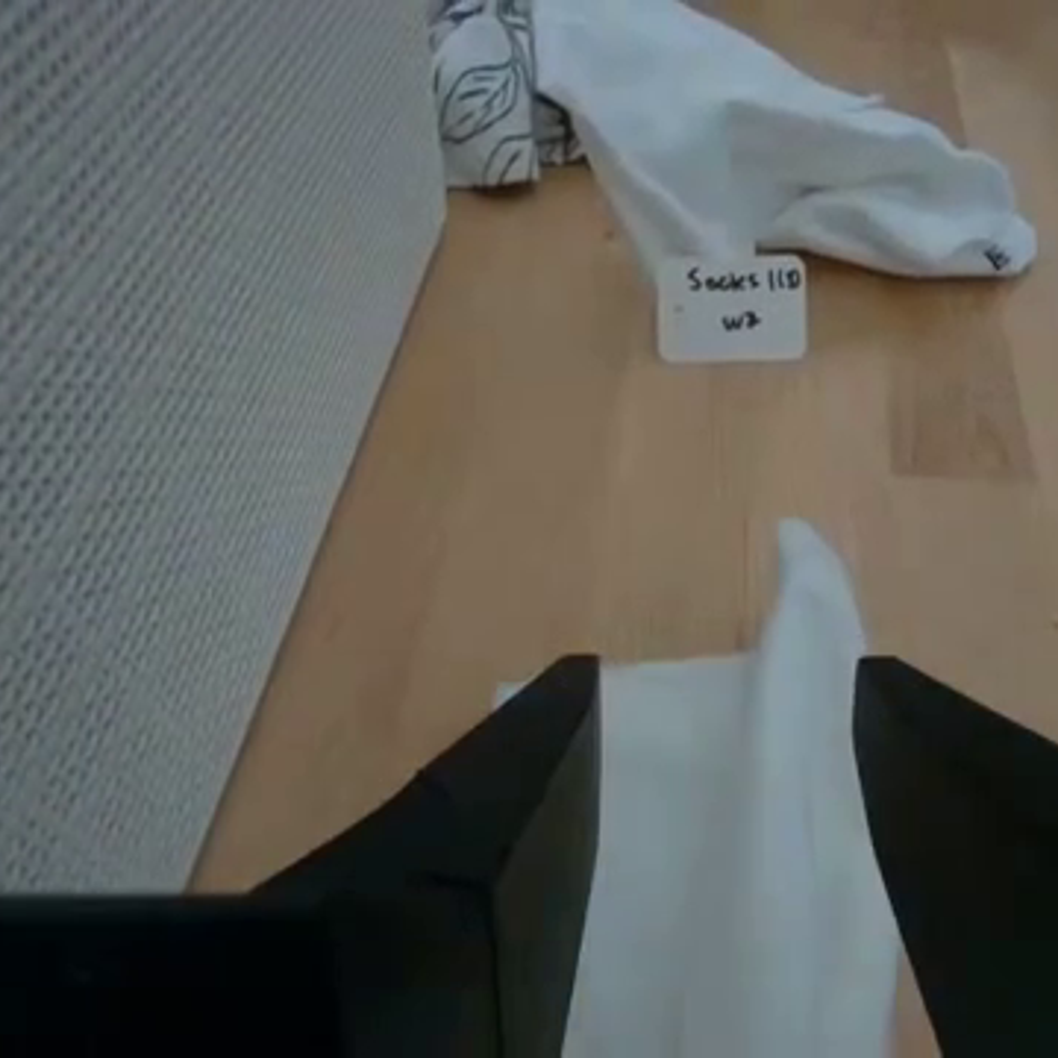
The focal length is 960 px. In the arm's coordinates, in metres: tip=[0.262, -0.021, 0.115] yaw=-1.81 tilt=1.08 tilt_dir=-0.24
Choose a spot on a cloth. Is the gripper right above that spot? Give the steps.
Cloth: pixel (739, 953)
Spot straight below the gripper: (699, 974)
Error right in the picture ≈ 0.008 m
Error up in the picture ≈ 0.006 m
Picture right, in the arm's axes = (cos(yaw), sin(yaw)) = (cos(-1.81), sin(-1.81)) = (-0.237, -0.972)
Picture up, in the arm's axes = (-sin(yaw), cos(yaw)) = (0.972, -0.237)
Move = error right × picture right + error up × picture up = 0.008 × (-0.237, -0.972) + 0.006 × (0.972, -0.237) = (0.004, -0.009) m
Target = tip + move = (0.262, -0.021) + (0.004, -0.009) = (0.266, -0.030) m
Length of the move = √(0.004² + (-0.009)²) = 0.010 m
Lined up (within 0.02 m)? 0.010 < 0.02, so yes
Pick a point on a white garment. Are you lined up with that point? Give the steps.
White garment: pixel (750, 160)
Spot straight below the gripper: (699, 974)
Error right in the picture ≈ 0.025 m
Error up in the picture ≈ 0.257 m
Picture right, in the arm's axes = (cos(yaw), sin(yaw)) = (cos(-1.81), sin(-1.81)) = (-0.237, -0.972)
Picture up, in the arm's axes = (-sin(yaw), cos(yaw)) = (0.972, -0.237)
Move = error right × picture right + error up × picture up = 0.025 × (-0.237, -0.972) + 0.257 × (0.972, -0.237) = (0.244, -0.085) m
Target = tip + move = (0.262, -0.021) + (0.244, -0.085) = (0.506, -0.106) m
Length of the move = √(0.244² + (-0.085)²) = 0.258 m
Lined up (within 0.02 m)? 0.258 ≥ 0.02, so no
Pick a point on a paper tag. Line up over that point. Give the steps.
Paper tag: pixel (733, 304)
Spot straight below the gripper: (699, 974)
Error right in the picture ≈ 0.018 m
Error up in the picture ≈ 0.211 m
Picture right, in the arm's axes = (cos(yaw), sin(yaw)) = (cos(-1.81), sin(-1.81)) = (-0.237, -0.972)
Picture up, in the arm's axes = (-sin(yaw), cos(yaw)) = (0.972, -0.237)
Move = error right × picture right + error up × picture up = 0.018 × (-0.237, -0.972) + 0.211 × (0.972, -0.237) = (0.201, -0.068) m
Target = tip + move = (0.262, -0.021) + (0.201, -0.068) = (0.463, -0.089) m
Length of the move = √(0.201² + (-0.068)²) = 0.212 m
Lined up before the move (within 0.02 m)? 0.212 ≥ 0.02, so no
